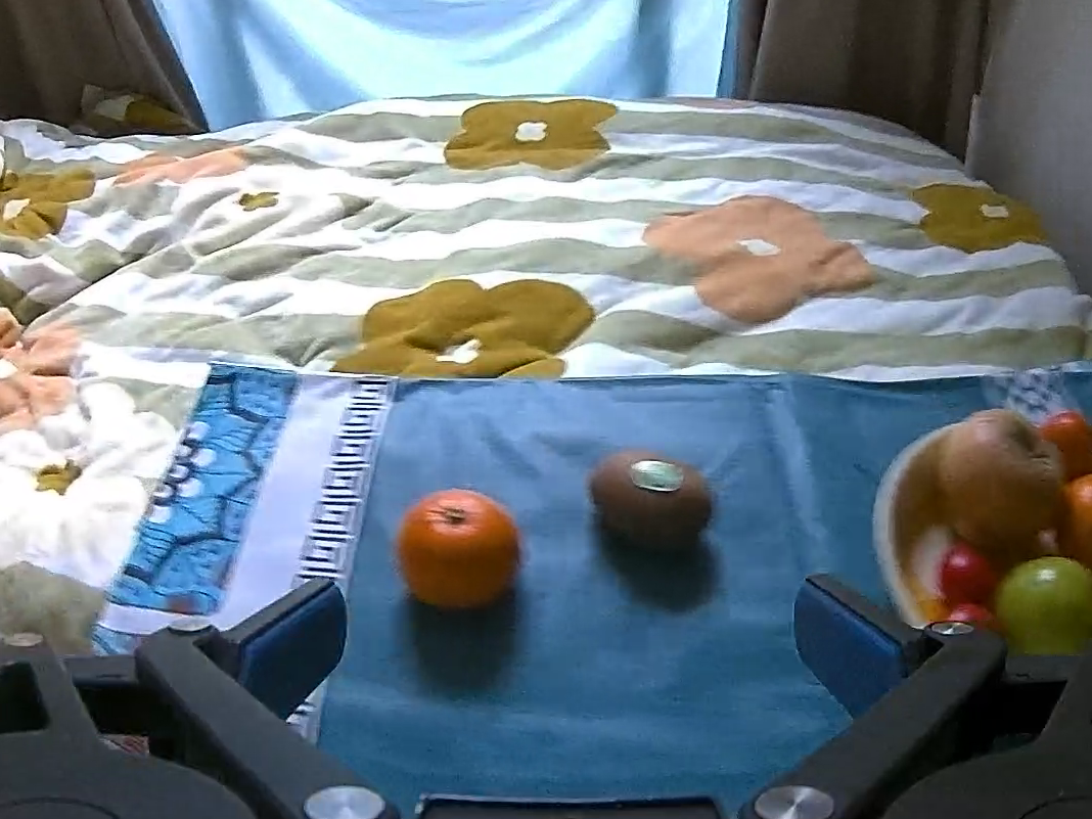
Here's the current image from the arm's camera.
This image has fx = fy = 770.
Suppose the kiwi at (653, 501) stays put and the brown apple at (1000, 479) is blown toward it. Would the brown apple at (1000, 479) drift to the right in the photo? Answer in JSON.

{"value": "no"}

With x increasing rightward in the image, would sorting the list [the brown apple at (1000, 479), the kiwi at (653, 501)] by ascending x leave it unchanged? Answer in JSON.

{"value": "no"}

